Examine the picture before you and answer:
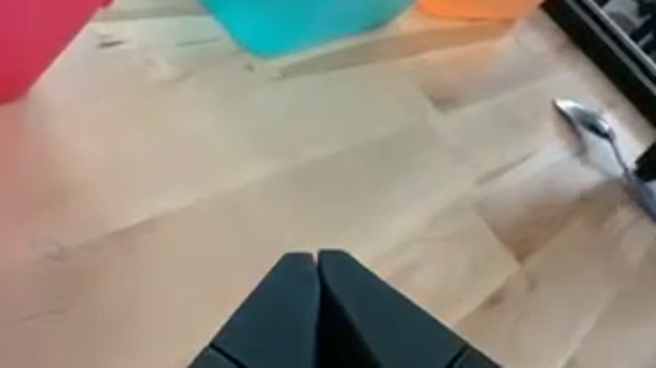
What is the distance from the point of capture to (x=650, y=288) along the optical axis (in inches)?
18.28

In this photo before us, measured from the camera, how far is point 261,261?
0.265 m

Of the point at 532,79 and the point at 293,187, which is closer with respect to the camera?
the point at 293,187

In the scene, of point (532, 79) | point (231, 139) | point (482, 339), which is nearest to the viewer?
point (231, 139)

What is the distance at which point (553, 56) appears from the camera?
2.115ft

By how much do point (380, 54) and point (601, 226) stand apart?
0.174 metres

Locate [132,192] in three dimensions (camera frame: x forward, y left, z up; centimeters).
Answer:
(24.5, 6.6, -0.3)

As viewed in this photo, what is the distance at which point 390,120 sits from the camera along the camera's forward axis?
1.290 feet

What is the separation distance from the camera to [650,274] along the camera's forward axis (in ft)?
1.565

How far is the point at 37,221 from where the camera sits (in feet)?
0.698

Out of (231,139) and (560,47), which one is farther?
(560,47)

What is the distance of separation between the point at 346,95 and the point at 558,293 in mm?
145

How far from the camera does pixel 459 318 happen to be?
1.052 feet

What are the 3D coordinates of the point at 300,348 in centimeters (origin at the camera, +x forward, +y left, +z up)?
(7.4, 0.3, -1.6)

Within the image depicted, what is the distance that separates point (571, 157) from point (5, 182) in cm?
40.2

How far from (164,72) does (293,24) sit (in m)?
0.069

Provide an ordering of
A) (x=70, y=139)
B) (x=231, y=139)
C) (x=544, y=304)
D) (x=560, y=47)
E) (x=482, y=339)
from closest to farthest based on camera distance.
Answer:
(x=70, y=139) < (x=231, y=139) < (x=482, y=339) < (x=544, y=304) < (x=560, y=47)

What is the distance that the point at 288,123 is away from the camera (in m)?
0.331

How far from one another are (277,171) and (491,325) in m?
0.116

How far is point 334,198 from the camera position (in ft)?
1.042

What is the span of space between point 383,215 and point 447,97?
146 mm

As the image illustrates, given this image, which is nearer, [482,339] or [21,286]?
[21,286]

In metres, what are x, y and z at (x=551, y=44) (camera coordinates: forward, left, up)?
(0.661, -0.190, 0.121)
